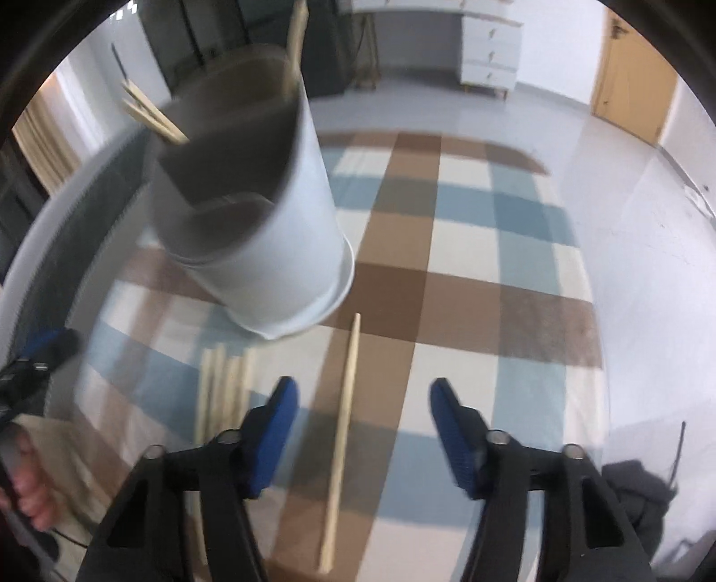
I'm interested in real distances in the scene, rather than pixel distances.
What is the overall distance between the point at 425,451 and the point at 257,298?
0.461 feet

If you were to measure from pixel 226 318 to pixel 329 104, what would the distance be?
1.53 meters

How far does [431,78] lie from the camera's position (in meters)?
1.34

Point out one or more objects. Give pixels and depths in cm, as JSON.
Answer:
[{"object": "lone chopstick", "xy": [343, 439], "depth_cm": 16.7}]

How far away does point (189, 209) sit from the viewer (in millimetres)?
148

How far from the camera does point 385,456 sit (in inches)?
6.28

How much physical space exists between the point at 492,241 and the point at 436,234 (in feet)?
0.17

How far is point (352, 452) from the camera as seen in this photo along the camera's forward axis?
0.535 ft

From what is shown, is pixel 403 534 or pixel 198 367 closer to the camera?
pixel 403 534

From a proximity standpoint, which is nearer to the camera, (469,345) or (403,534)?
(403,534)

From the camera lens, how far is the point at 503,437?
0.07 m

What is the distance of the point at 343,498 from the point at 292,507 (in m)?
0.04

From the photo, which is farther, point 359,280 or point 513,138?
point 513,138

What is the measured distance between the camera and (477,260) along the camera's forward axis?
21.9 centimetres

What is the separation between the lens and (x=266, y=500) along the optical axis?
5.91 inches

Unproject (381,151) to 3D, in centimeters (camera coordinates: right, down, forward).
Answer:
(2.0, -20.3, 31.2)

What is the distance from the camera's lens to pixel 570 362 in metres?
0.17

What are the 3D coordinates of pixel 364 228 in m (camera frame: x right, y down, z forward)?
(-0.001, -0.077, 0.250)
